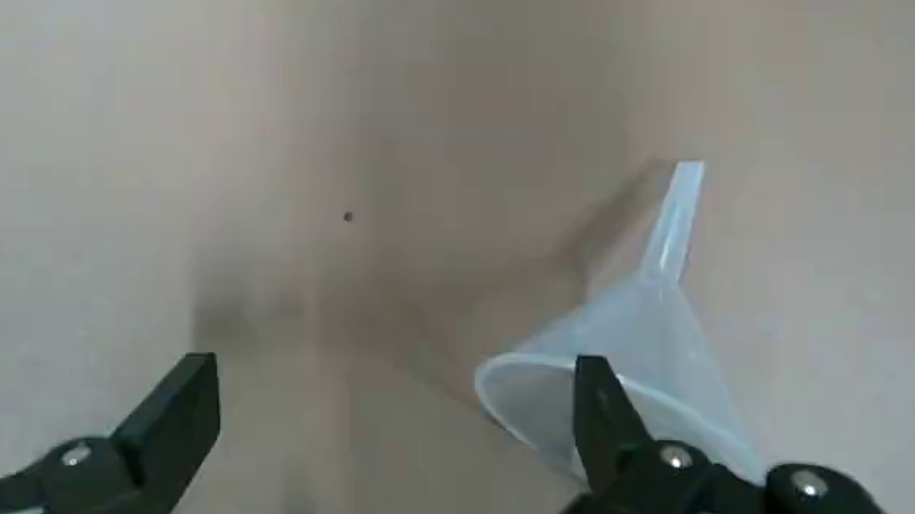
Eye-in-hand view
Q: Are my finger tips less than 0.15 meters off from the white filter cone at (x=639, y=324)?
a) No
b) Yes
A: b
